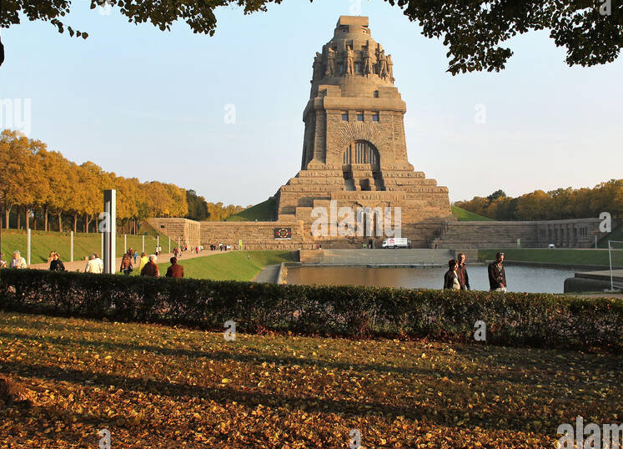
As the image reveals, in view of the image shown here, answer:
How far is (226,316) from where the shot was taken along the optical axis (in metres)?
11.0

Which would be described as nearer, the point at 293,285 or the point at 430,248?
the point at 293,285

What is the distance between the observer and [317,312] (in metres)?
10.6

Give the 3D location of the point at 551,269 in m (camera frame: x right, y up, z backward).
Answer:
(16.38, -3.06, -40.35)

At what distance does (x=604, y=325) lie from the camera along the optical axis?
8.98 meters

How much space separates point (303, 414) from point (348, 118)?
73.0 m

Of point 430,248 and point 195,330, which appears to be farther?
point 430,248

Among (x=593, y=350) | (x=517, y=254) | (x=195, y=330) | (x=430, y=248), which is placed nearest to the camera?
(x=593, y=350)

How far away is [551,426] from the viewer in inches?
219

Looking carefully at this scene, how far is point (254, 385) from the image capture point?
6.75 metres

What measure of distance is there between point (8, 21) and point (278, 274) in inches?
982

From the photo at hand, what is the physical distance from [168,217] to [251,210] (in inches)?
588

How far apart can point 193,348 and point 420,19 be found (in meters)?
5.62

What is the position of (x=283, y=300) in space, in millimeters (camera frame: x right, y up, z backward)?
(-491, -1364, -10776)

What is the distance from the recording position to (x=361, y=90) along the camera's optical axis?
259ft

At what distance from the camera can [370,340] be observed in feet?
32.6

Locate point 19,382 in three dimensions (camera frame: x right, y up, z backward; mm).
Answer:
(-2961, -1622, -6351)

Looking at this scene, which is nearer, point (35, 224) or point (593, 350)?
point (593, 350)

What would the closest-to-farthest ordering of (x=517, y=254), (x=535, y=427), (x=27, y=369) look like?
(x=535, y=427), (x=27, y=369), (x=517, y=254)

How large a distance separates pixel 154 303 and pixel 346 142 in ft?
217

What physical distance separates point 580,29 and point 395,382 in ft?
18.1

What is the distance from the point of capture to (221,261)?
36.7 metres

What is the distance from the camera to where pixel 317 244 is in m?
63.6
